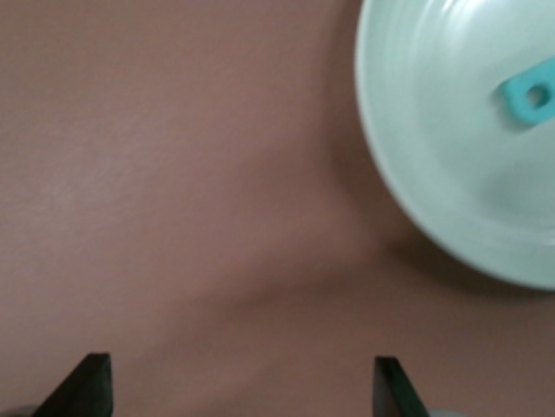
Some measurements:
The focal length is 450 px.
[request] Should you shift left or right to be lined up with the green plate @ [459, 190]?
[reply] right
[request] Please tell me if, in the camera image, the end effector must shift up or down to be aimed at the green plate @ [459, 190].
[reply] up
